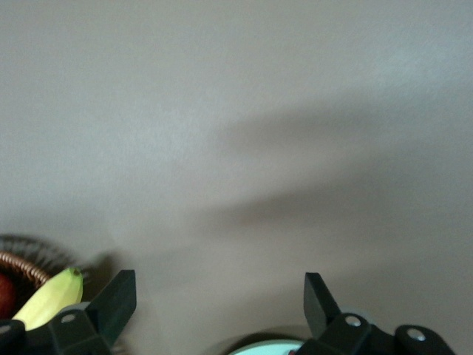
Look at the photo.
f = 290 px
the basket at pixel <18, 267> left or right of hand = left
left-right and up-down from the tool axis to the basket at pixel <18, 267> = 7.5 in left, 1.0 in down
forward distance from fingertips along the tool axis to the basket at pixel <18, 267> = 3.6 in
